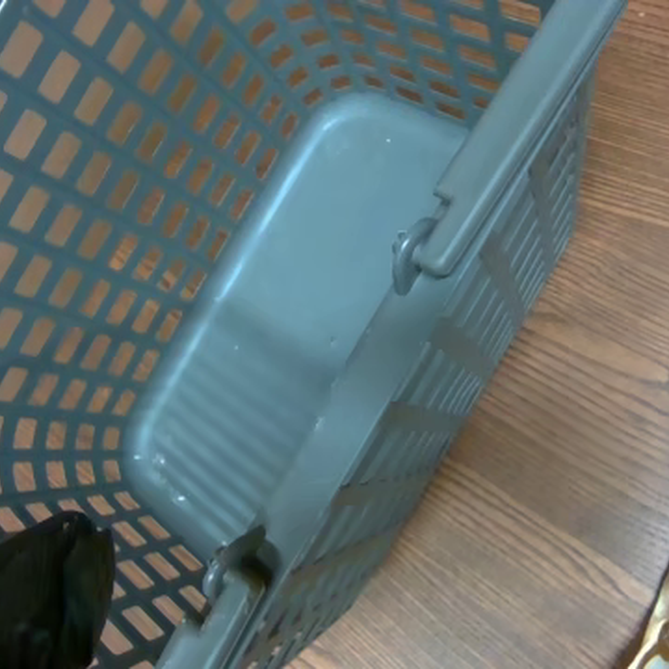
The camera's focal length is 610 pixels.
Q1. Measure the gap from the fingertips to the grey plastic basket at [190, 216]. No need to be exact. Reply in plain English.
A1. Looks like 39cm.

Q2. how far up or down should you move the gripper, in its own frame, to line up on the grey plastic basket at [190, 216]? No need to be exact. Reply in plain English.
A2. It's 4cm down.

